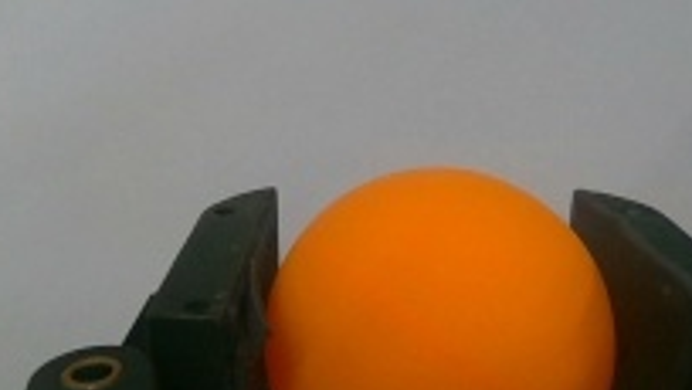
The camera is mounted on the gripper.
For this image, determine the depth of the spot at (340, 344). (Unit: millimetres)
82 mm
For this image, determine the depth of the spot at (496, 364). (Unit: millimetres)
79 mm
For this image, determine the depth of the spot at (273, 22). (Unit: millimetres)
265 mm
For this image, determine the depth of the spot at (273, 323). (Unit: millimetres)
89 mm
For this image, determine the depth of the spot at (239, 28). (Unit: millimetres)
261 mm
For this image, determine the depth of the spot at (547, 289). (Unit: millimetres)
83 mm
